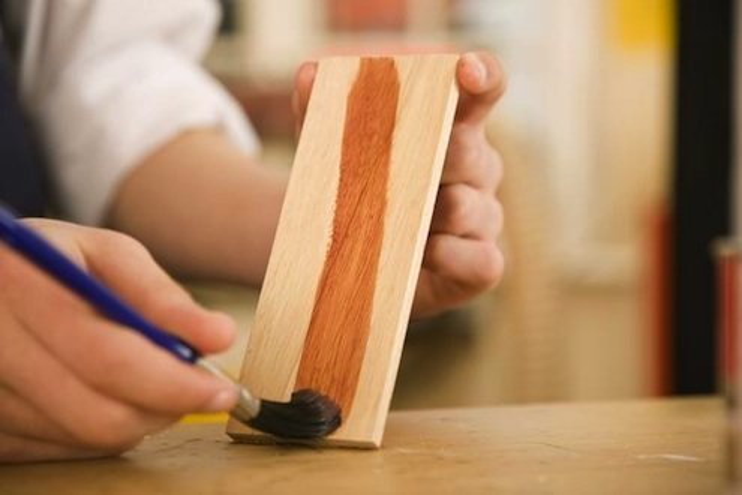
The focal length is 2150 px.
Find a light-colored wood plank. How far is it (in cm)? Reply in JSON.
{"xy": [351, 239], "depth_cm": 71.7}
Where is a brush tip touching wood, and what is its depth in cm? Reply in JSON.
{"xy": [299, 416], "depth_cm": 68.7}
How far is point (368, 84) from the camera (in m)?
0.738
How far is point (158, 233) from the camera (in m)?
0.964
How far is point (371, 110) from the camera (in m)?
0.734
